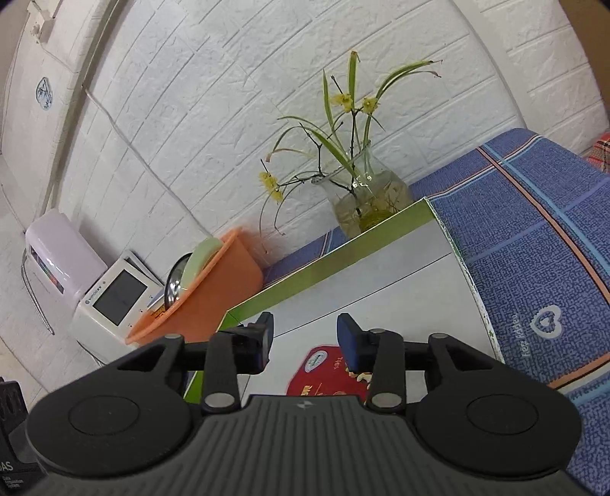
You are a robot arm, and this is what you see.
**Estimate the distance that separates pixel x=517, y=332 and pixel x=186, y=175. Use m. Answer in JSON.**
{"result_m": 0.606}

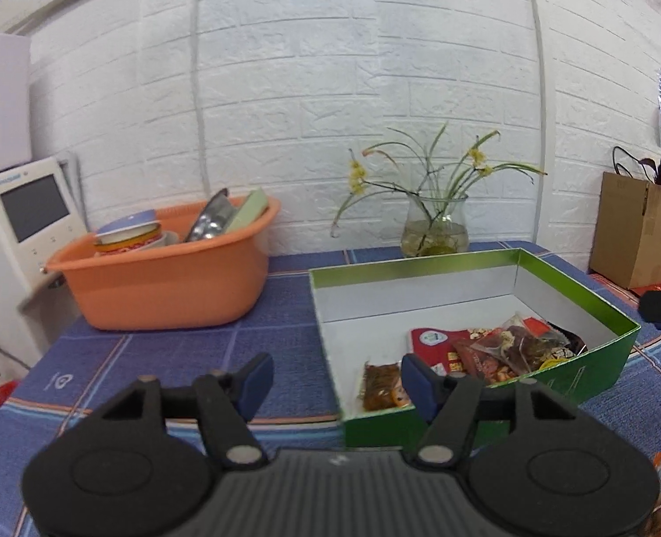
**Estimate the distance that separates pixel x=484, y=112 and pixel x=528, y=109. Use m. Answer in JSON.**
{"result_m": 0.109}

